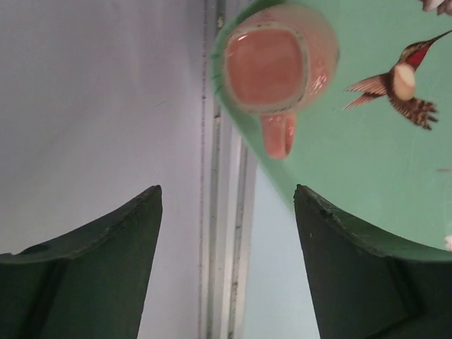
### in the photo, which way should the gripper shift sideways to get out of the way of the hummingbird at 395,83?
left

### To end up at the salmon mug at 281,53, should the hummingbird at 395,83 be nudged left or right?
left

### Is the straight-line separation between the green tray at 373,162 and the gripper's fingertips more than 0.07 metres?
yes

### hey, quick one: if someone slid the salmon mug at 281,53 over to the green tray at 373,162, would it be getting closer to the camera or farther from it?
farther

